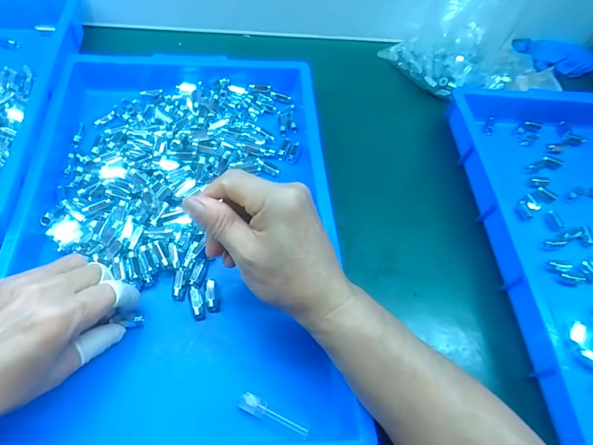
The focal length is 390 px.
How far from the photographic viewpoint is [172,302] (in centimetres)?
34.0

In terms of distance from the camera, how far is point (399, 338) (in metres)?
0.268

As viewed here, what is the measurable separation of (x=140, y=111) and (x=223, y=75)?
11.1 cm

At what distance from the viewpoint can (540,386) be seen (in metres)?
0.353

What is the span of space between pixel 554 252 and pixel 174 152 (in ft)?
1.347

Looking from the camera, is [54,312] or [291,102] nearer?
[54,312]

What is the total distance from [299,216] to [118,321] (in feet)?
0.614

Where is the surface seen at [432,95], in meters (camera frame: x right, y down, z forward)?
(0.184, -0.175, 0.550)

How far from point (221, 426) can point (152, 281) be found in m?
0.134

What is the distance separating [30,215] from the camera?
32.7 centimetres

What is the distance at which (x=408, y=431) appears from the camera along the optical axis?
265 millimetres

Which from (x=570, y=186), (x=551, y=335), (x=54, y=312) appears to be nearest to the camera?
(x=54, y=312)

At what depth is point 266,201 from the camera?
25.7 centimetres

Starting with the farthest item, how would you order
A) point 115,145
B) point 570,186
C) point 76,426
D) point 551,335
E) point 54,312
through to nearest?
point 570,186 > point 115,145 > point 551,335 > point 76,426 > point 54,312

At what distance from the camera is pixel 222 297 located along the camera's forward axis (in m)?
0.346

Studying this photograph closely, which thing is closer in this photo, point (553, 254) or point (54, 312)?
point (54, 312)

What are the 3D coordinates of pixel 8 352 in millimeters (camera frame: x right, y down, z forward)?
(-177, 80, 222)

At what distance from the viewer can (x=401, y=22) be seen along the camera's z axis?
583mm

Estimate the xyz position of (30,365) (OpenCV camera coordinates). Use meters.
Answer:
(-0.165, 0.089, 0.225)

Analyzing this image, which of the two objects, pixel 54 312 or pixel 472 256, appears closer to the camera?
pixel 54 312

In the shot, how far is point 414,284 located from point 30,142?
39.8 centimetres

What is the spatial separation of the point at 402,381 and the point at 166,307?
20.3cm

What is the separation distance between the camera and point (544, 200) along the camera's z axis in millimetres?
460
